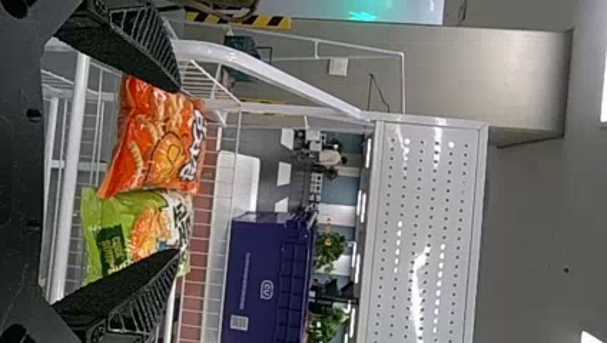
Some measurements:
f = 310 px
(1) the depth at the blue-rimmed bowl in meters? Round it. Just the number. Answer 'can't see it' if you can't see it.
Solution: can't see it
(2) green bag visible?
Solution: Yep.
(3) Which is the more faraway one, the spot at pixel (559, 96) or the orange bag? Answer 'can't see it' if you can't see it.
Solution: spot at pixel (559, 96)
